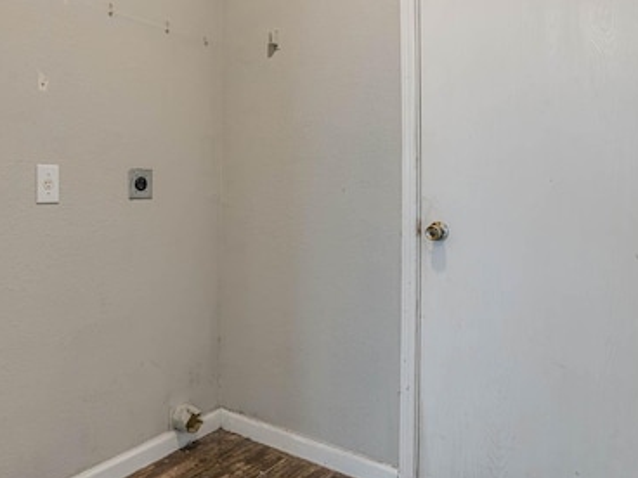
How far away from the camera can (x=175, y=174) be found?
83.5 inches

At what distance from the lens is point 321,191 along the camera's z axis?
83.1 inches

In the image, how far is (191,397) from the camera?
2.28m

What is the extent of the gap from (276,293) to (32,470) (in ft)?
3.53

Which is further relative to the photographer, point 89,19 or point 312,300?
point 312,300

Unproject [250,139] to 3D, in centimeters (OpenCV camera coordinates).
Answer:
(-30, -43, 225)

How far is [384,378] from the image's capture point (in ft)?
6.77

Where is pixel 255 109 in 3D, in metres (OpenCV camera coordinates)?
(-0.28, -0.56, 2.23)

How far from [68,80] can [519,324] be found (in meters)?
1.67

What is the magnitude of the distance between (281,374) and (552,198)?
1.23 m

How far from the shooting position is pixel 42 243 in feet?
5.35

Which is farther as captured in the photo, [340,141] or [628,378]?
[340,141]

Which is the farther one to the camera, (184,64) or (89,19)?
(184,64)

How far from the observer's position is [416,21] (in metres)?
1.86

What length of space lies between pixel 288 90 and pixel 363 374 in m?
1.15

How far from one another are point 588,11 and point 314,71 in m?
0.92

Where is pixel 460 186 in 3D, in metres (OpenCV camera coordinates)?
(0.46, -0.18, 1.86)

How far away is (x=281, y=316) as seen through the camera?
88.8 inches

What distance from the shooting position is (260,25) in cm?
218

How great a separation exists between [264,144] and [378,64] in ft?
1.90

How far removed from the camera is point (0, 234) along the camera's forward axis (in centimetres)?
152
